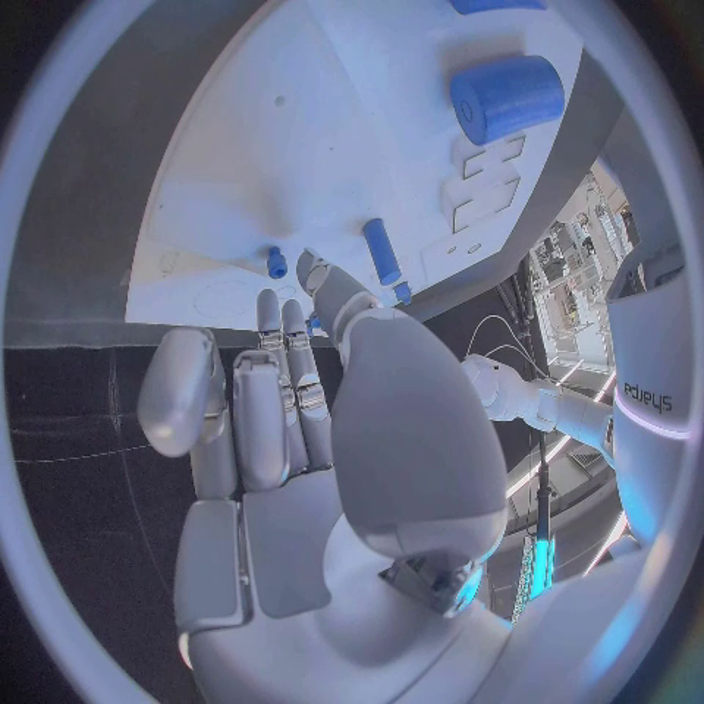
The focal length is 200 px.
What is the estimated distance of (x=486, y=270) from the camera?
389 millimetres

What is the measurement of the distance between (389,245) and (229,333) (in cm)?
22.8

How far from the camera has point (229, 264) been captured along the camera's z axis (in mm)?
138

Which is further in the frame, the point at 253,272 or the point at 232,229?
the point at 253,272

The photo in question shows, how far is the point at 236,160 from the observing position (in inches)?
2.89

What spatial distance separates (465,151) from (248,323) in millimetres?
270

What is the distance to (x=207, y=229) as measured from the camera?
10.0 centimetres

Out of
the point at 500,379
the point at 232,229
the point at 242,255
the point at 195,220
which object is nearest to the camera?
the point at 195,220

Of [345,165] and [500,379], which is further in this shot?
[500,379]

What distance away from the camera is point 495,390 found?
1.101 feet

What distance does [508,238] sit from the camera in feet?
0.823

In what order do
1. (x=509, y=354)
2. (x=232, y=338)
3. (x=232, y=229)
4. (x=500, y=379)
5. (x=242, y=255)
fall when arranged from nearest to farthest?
1. (x=232, y=229)
2. (x=242, y=255)
3. (x=232, y=338)
4. (x=500, y=379)
5. (x=509, y=354)

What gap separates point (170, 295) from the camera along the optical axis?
0.427 ft

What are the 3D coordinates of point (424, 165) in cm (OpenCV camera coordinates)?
(5.6, -10.5, 10.9)

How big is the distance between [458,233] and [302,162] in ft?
0.626

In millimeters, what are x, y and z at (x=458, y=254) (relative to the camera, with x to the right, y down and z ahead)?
(166, -113, 248)

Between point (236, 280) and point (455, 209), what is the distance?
195 mm

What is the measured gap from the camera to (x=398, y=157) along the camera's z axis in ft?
0.333

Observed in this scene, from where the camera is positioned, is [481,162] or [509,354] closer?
[481,162]

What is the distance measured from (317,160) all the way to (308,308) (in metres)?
0.179

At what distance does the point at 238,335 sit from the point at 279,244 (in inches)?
6.64

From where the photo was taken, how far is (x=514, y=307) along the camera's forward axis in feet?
2.040

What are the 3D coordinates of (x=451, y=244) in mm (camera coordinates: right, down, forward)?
(134, -108, 215)
